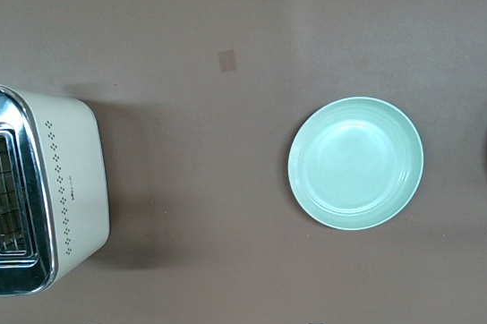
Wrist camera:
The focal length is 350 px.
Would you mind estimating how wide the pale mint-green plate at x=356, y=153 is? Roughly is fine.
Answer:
20cm.
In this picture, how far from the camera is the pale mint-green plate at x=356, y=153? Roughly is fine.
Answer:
53cm.
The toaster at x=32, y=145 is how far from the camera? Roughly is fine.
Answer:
38cm.
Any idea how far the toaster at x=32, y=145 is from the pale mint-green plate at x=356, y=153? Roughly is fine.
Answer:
44cm.
